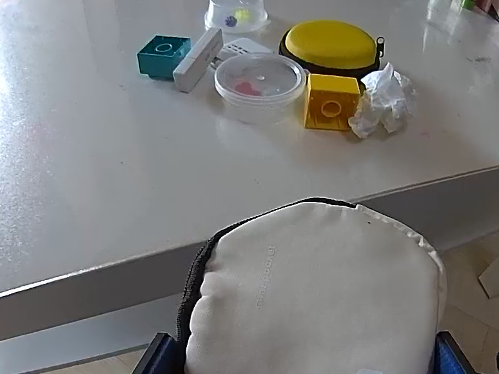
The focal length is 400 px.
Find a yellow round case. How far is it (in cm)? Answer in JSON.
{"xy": [330, 43], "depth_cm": 27.3}
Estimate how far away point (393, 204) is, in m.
0.242
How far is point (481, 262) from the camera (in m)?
0.770
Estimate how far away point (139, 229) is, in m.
0.198
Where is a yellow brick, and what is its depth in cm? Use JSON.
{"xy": [332, 100], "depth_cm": 23.9}
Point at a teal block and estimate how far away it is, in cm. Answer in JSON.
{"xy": [164, 55], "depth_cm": 25.3}
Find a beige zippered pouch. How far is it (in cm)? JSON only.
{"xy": [313, 338], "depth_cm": 10.9}
